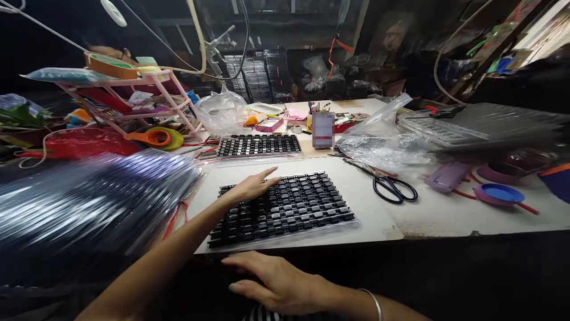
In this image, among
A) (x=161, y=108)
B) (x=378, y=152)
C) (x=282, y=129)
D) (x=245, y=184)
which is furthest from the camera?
(x=282, y=129)

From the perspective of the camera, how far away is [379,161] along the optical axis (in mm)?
450

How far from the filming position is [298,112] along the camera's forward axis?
0.800m

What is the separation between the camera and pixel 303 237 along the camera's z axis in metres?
0.291

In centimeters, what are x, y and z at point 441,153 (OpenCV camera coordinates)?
(49.1, -2.8, 45.2)

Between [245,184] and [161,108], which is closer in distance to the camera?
[245,184]

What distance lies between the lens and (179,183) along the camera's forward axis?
0.373 m

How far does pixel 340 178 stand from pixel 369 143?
224 mm

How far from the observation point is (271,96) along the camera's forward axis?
96.74 inches

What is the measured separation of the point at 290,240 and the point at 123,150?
0.798 metres

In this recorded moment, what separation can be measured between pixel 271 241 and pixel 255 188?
148 mm

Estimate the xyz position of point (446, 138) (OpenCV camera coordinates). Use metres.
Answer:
(0.465, -0.083, 0.414)

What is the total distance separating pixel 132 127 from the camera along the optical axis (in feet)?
2.144

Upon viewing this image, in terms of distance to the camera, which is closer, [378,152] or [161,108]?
[378,152]

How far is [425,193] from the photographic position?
386 mm

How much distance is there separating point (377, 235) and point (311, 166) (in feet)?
0.948

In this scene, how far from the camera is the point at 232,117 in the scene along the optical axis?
613 millimetres

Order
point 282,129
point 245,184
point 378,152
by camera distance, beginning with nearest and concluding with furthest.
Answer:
point 245,184, point 378,152, point 282,129

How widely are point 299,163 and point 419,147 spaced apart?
0.419m

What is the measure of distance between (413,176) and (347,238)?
338 millimetres

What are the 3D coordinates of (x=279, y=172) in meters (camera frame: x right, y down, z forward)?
(-0.038, 0.056, 0.457)

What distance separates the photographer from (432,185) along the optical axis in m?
0.388

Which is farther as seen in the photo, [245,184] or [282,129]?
[282,129]
